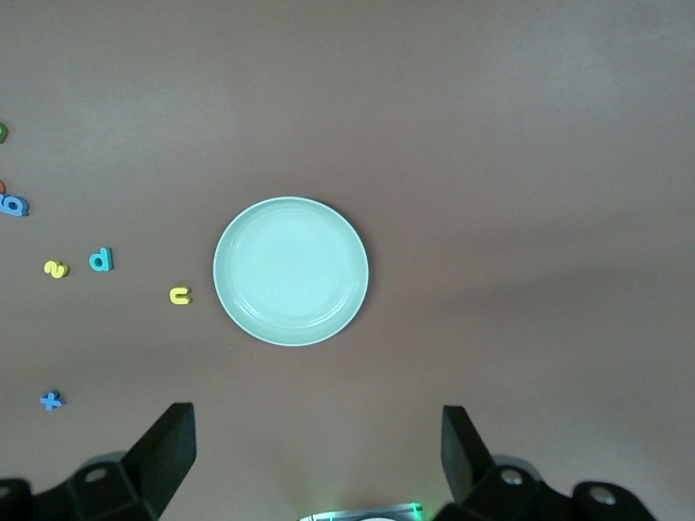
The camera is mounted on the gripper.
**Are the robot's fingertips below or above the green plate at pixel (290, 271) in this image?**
below

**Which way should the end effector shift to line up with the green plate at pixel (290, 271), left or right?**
left

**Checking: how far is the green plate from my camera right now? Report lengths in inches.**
22.0 inches

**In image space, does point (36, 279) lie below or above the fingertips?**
above

